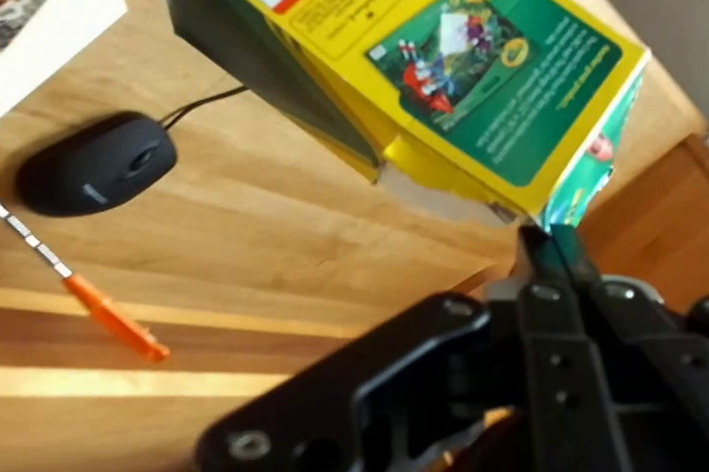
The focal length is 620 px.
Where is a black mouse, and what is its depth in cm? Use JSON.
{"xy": [89, 172], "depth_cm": 41.5}
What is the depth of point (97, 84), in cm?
40.3
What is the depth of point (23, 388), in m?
0.336
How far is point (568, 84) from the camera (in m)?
0.157
